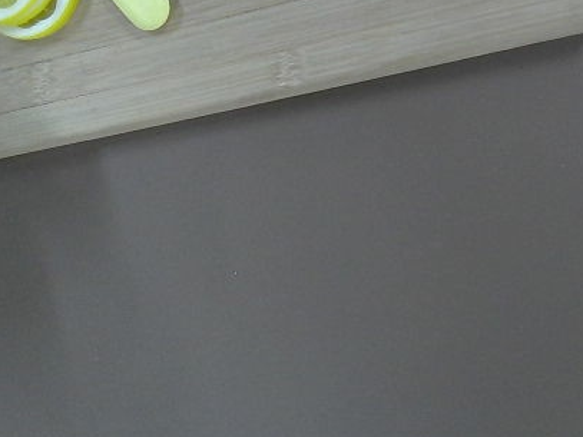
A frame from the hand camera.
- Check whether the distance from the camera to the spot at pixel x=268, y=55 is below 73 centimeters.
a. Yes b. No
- a. Yes
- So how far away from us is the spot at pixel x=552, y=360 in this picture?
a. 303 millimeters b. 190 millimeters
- a. 303 millimeters
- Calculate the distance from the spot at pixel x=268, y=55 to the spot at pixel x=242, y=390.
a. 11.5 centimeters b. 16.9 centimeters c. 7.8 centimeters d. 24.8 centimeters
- b. 16.9 centimeters
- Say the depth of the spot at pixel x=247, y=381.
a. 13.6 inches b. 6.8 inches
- a. 13.6 inches
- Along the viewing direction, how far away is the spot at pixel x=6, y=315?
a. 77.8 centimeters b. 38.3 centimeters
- b. 38.3 centimeters
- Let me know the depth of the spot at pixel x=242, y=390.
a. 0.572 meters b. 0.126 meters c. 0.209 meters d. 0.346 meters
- d. 0.346 meters
